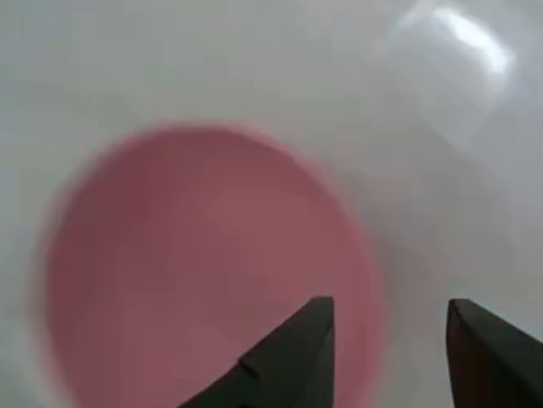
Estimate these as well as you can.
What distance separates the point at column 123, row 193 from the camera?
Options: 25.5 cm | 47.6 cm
25.5 cm
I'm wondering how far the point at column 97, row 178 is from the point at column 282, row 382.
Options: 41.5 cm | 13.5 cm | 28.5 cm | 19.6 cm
19.6 cm
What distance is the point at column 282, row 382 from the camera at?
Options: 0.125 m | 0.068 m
0.068 m
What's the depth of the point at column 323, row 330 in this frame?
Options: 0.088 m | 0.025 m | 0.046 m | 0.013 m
0.088 m
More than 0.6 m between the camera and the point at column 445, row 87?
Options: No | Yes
No
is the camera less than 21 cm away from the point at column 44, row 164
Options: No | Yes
No
